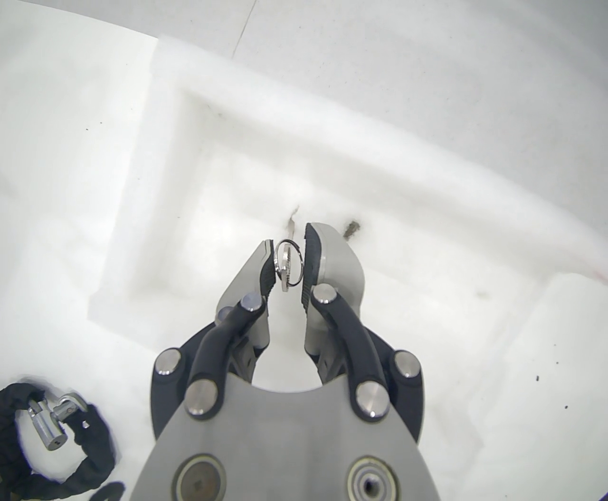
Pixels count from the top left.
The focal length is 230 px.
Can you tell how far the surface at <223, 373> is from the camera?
6.1 centimetres

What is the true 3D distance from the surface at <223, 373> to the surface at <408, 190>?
12.8 centimetres

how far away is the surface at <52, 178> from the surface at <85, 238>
5.4 centimetres

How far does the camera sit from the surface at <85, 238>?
17.5 centimetres

